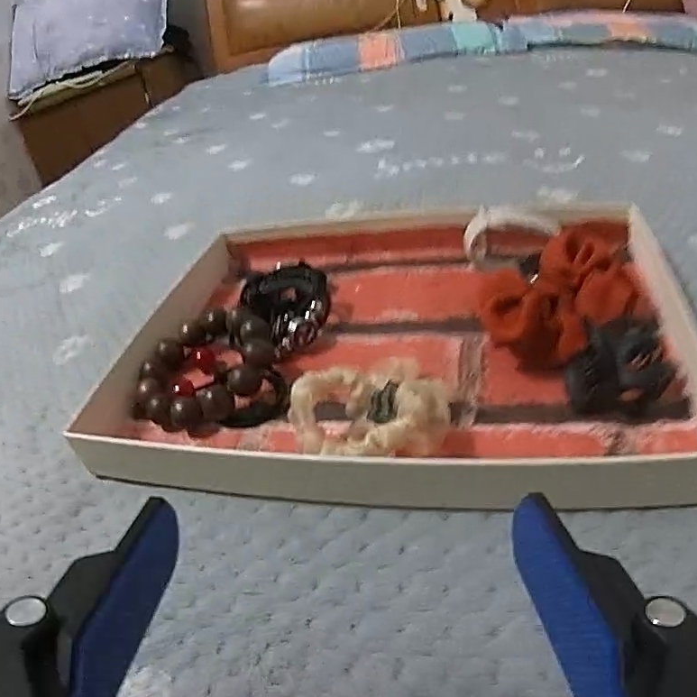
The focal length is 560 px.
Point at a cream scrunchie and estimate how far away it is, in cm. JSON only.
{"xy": [418, 428], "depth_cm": 24.3}
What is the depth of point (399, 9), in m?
1.48
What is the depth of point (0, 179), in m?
1.63
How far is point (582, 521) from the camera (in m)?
0.21
